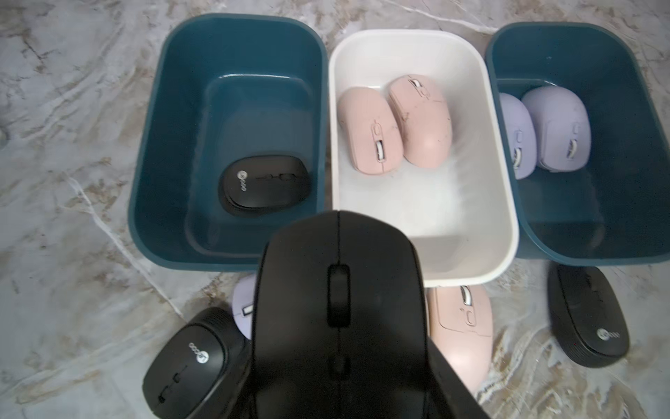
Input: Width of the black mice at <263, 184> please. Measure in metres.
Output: ~0.056 metres.
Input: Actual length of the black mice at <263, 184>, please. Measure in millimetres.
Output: ~92 millimetres.
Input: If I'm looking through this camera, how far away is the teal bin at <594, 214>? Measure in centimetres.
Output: ~27.4 centimetres.
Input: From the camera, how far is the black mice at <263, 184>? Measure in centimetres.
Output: ~23.8 centimetres.
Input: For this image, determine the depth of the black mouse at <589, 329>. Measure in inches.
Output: ~8.9 inches.
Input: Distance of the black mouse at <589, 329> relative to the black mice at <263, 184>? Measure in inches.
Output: ~13.5 inches.
